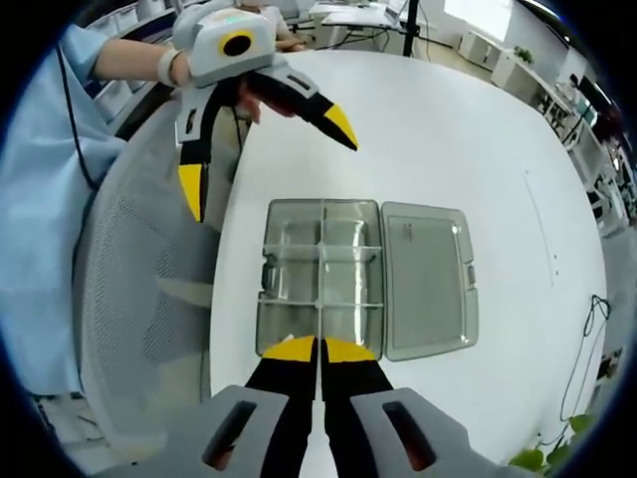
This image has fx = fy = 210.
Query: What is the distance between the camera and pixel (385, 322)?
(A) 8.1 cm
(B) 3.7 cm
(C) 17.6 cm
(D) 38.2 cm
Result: (C)
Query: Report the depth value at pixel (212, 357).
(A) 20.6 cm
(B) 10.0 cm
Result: (A)
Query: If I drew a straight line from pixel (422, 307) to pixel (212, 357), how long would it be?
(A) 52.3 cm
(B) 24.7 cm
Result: (B)
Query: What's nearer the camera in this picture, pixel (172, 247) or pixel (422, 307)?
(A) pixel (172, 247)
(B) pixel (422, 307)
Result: (B)
